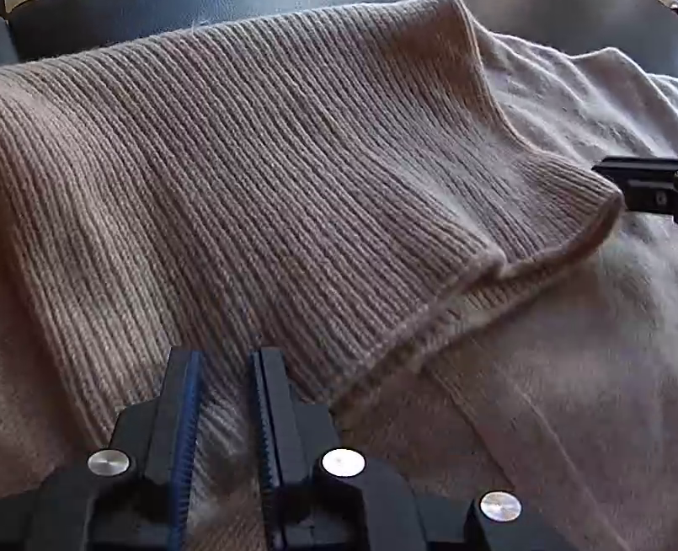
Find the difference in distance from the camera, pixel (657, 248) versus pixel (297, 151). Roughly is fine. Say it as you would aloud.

four centimetres

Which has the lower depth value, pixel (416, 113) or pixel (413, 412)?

pixel (413, 412)

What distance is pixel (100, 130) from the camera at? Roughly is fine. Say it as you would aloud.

thirteen centimetres

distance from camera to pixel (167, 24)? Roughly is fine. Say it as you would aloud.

twenty-three centimetres

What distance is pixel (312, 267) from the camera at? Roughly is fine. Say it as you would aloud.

fourteen centimetres

